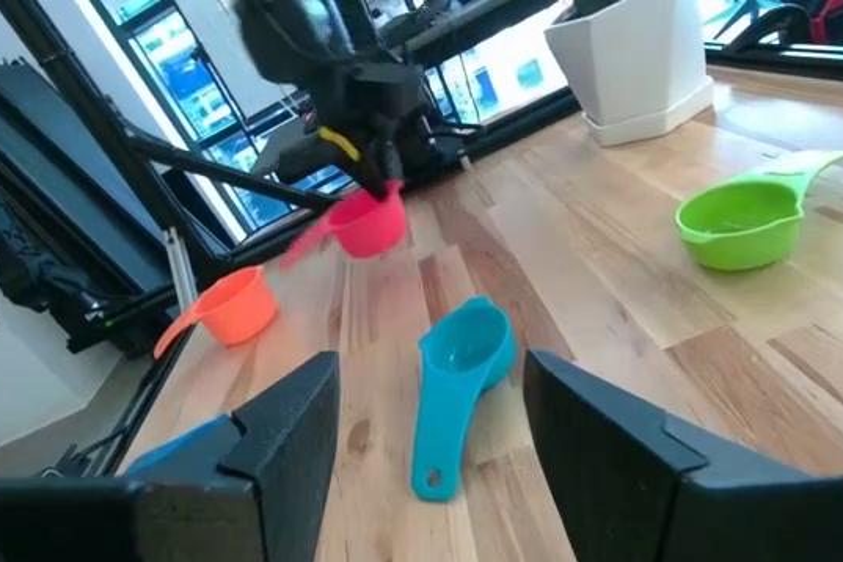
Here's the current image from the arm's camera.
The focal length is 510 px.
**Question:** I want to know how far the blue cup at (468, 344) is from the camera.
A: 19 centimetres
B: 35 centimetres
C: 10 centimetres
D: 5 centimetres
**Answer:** B

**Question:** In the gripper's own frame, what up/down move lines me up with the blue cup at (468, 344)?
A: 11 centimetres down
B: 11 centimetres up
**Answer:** A

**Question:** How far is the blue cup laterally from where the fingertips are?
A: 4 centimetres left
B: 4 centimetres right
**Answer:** B

